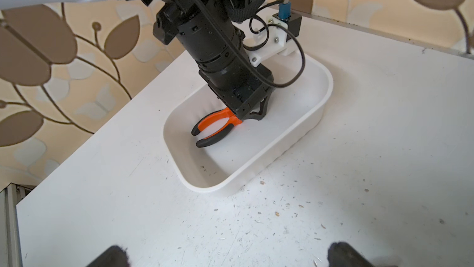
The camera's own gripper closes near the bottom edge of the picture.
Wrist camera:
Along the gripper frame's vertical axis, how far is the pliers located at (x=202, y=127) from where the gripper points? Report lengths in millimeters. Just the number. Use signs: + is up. -60
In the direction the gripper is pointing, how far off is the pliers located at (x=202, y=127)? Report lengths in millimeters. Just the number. 279
